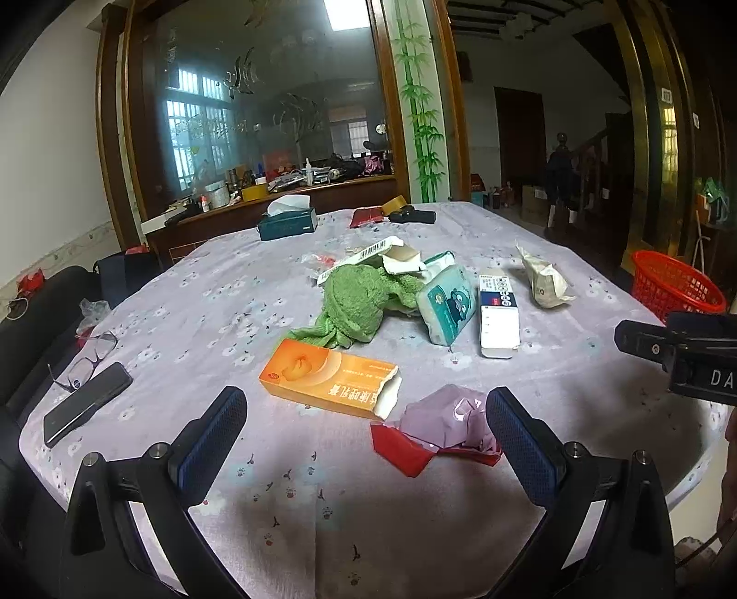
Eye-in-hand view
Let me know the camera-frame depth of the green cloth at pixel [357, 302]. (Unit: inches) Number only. 9.7
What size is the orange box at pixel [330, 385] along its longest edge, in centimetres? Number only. 10.7
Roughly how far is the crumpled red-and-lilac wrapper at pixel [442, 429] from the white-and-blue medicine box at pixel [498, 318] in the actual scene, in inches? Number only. 4.9
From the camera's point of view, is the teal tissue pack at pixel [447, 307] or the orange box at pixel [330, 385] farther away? teal tissue pack
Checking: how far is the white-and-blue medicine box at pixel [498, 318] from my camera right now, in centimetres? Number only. 22.5
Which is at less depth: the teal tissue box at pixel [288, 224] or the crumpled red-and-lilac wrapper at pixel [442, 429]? crumpled red-and-lilac wrapper
